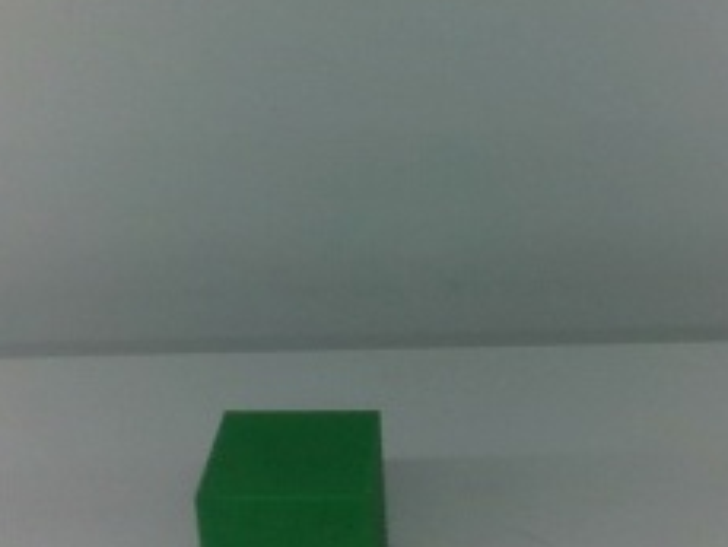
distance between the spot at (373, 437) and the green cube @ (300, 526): 0.042 m
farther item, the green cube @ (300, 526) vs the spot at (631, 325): The spot at (631, 325)
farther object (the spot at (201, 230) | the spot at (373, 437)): The spot at (201, 230)
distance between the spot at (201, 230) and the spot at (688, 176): 0.221 m
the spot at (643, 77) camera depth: 0.622 m
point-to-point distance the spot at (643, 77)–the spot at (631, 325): 0.121 m
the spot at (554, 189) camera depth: 0.644 m
